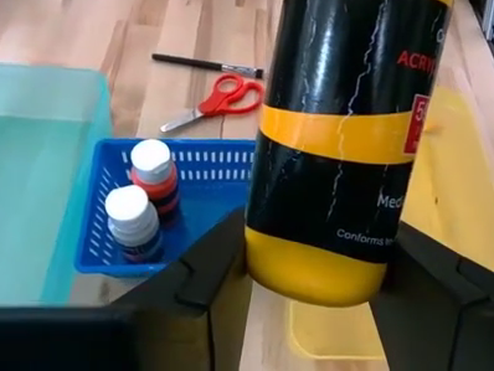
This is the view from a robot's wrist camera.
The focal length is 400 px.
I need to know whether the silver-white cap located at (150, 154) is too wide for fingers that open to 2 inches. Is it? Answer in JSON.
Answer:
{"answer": false}
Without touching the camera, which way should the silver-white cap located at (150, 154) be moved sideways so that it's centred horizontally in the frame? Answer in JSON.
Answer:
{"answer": "right"}
